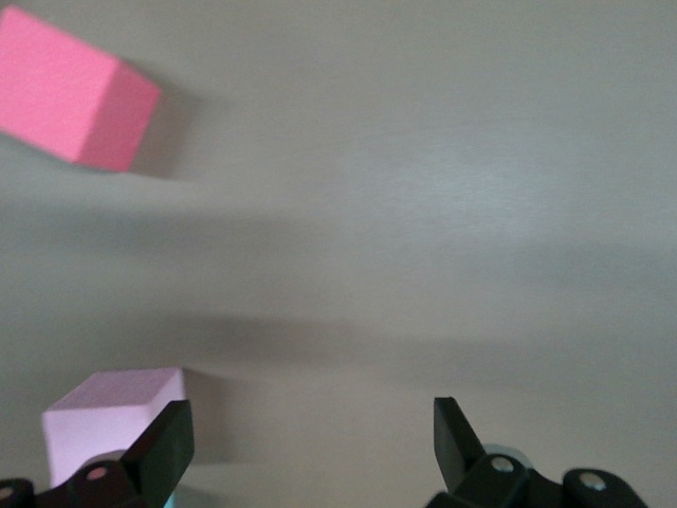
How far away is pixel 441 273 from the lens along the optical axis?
0.296m

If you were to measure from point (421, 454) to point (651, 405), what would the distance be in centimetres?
18.5

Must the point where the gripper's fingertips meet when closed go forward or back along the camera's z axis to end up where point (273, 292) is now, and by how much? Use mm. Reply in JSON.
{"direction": "forward", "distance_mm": 127}

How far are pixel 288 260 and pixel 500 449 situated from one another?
0.219 metres

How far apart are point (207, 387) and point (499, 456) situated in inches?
9.39

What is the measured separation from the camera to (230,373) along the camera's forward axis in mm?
296

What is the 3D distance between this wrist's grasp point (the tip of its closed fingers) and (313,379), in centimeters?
14.0

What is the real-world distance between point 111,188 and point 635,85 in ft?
1.230

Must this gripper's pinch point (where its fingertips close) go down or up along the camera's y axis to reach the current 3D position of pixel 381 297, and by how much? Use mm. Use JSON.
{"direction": "up", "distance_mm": 29}

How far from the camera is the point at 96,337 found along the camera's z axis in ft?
0.941

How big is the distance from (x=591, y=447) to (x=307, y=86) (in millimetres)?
347

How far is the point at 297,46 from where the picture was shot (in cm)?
27.4

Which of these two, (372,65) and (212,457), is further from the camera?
(212,457)

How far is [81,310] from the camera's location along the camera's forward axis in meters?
0.284

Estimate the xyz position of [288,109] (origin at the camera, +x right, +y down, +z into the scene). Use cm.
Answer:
(-3.6, -9.9, 27.8)

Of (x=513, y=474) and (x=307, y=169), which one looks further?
(x=307, y=169)

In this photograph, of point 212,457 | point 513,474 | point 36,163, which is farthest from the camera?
point 212,457

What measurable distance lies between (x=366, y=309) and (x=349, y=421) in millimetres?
86

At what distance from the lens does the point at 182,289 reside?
0.287 meters

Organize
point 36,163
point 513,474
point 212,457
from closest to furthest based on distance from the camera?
point 513,474
point 36,163
point 212,457

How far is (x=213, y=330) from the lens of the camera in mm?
292

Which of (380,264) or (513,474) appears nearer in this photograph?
(513,474)

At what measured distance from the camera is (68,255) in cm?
28.0

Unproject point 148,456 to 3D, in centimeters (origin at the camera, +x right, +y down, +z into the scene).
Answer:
(-5.4, 5.7, 11.4)

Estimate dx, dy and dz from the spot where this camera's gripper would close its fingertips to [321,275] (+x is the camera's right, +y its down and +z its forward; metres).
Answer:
(-0.003, -0.046, 0.128)

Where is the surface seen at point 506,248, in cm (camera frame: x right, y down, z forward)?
(12.0, -0.5, 29.7)

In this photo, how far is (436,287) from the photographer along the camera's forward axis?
0.297 metres
